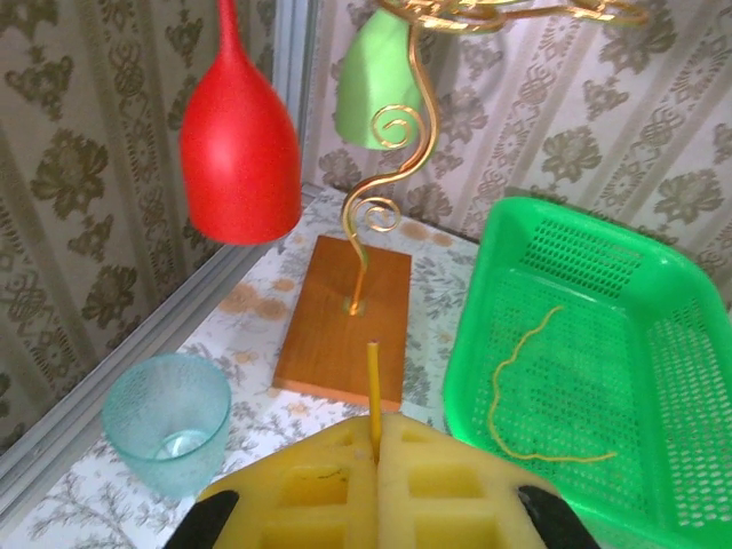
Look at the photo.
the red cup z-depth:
26.6 centimetres
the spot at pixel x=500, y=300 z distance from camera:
55.2 centimetres
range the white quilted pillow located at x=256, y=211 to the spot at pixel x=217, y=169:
not in this picture
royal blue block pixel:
royal blue block not found
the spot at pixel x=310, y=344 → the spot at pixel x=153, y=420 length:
15.2 centimetres
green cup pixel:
x=372, y=80
